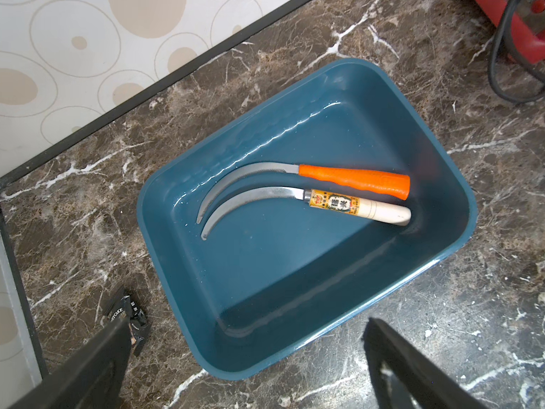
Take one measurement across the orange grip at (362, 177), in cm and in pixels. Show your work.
Actual size ≈ 14.0 cm
Edge pixels: (303, 164), (409, 188)
Size in the image = √((409 - 303)² + (188 - 164)²) = 109 px
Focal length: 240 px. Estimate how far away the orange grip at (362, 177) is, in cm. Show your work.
Distance = focal length × actual size / size in the image = 240 × 14.0 / 109 = 30.8 cm
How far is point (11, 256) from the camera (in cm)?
40.5
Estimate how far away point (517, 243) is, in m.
0.307
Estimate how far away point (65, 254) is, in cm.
37.5
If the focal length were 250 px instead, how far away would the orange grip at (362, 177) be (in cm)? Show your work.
Distance = focal length × actual size / size in the image = 250 × 14.0 / 109 = 32.1 cm
